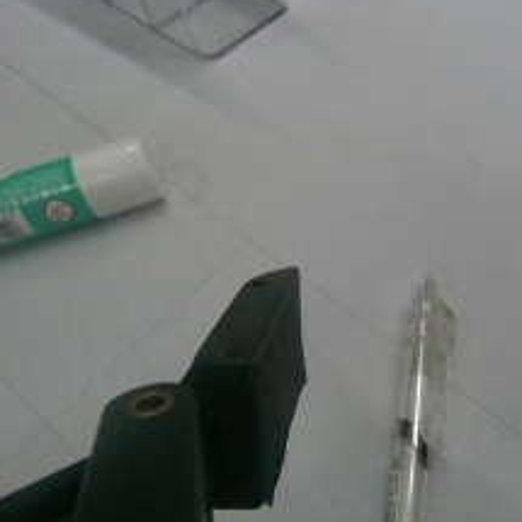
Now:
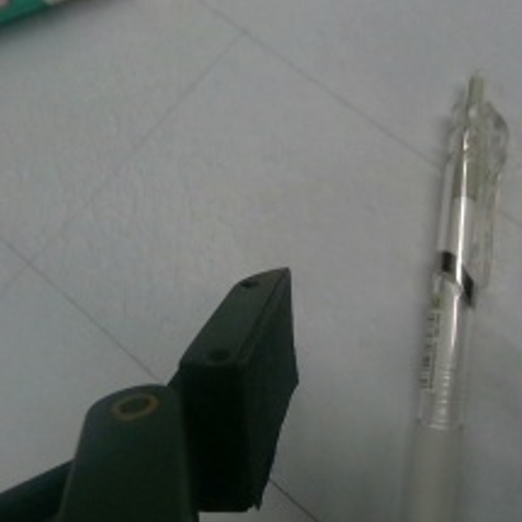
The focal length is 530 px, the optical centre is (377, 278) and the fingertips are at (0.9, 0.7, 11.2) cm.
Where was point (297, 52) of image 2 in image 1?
[289, 256]
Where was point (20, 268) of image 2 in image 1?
[38, 429]
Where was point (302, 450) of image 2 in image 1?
out of view
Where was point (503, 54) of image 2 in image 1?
[452, 261]
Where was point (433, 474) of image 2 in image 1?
out of view
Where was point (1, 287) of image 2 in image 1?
[17, 447]
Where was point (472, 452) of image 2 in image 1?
out of view
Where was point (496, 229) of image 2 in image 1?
[447, 401]
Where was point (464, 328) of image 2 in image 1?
[421, 487]
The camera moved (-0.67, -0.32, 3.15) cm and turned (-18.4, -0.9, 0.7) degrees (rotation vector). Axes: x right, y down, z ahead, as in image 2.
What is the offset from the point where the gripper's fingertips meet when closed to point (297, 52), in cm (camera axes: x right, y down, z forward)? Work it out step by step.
Same point in image 1: (289, 256)
Lens distortion: small, but the shift is too small to rely on once the turn is undone
Depth by eye ≈ 15.9 cm
Right of the camera = (x - centre x) · depth / focal length = (297 - 377) · 15.9 / 530 = -2.4 cm
Down from the camera = (y - centre y) · depth / focal length = (52 - 278) · 15.9 / 530 = -6.8 cm
From the fingertips = (right, down, depth) - fingertips = (-2.4, -6.8, 15.9) - (0.9, 0.7, 11.2) = (-3.3, -7.5, 4.7) cm
Between the fingers? no
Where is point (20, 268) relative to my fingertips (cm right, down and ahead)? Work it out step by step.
Same point in image 1: (38, 429)
Lens distortion: small
Without the rotation = (38, 429) rotated by (18.4, 0.9, -0.7) degrees = (63, 258)
Shift in x = 63 - 20 = 43 px
Pixels from centre = 63 - 377 = -314 px
Depth = (focal length · move right - pixels from centre · move ahead) / shift = (530 · (-0.67) - (-314) · 3.15) / 43 = (-355.1 - (-989.1)) / 43 = 634 / 43 = 14.7 cm
Right of the camera = (x - centre x) · depth / focal length = (20 - 377) · 14.7 / 530 = -9.9 cm
Down from the camera = (y - centre y) · depth / focal length = (268 - 278) · 14.7 / 530 = -0.3 cm
From the fingertips = (right, down, depth) - fingertips = (-9.9, -0.3, 14.7) - (0.9, 0.7, 11.2) = (-10.8, -1.0, 3.5) cm
Between the fingers? no
